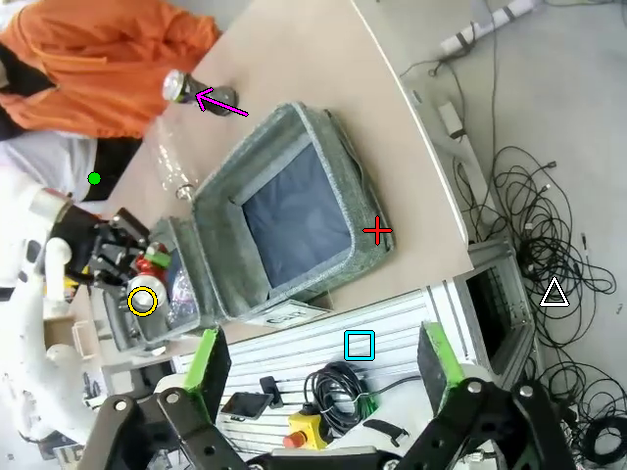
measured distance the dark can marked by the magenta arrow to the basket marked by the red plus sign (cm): 38.3
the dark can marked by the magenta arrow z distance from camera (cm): 55.3
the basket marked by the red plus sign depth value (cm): 44.5
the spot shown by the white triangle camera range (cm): 107.6
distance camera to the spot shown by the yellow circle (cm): 44.8
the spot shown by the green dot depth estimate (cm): 116.0
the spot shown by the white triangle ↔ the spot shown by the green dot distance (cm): 176.0
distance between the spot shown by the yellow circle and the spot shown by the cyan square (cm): 36.8
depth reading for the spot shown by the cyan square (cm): 60.8
